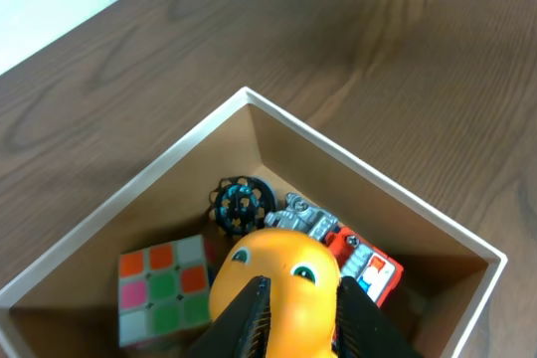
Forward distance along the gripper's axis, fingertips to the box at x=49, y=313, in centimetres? 6.5
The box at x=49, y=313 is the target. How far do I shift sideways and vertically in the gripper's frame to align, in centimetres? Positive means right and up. (-14.8, -8.4)
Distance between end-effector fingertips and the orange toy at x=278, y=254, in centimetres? 3.3
